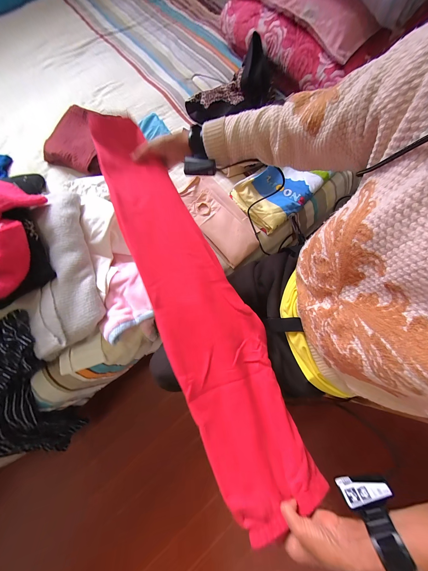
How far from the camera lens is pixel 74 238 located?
19.35 inches

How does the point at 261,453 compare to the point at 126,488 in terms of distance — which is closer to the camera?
the point at 261,453

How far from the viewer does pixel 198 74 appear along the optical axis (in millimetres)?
768

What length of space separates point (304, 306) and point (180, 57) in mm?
1098

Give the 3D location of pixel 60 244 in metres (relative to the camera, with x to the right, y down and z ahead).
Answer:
(-0.372, -0.099, 0.478)

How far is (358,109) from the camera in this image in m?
0.226

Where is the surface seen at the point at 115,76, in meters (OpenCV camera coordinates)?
(-0.403, -0.857, 0.811)

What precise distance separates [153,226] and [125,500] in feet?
3.316

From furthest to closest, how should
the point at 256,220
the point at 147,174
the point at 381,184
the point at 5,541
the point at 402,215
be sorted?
the point at 5,541
the point at 256,220
the point at 147,174
the point at 381,184
the point at 402,215

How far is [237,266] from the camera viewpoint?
574mm

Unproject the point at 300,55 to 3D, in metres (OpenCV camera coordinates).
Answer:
(0.277, -0.739, 0.634)

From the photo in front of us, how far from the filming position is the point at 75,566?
69.5 cm

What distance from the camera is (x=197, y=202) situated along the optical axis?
0.607 m

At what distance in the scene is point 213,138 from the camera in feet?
1.316

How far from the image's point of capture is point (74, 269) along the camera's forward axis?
18.85 inches

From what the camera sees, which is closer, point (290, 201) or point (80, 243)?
point (80, 243)

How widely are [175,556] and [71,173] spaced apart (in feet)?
4.393

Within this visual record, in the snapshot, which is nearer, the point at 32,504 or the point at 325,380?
the point at 325,380

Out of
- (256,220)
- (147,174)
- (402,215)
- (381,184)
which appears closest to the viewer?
(402,215)

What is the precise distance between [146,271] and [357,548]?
0.513 meters

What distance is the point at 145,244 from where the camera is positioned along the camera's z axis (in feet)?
1.357

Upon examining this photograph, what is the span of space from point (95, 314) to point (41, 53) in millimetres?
1071

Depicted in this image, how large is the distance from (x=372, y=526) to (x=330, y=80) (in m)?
1.031
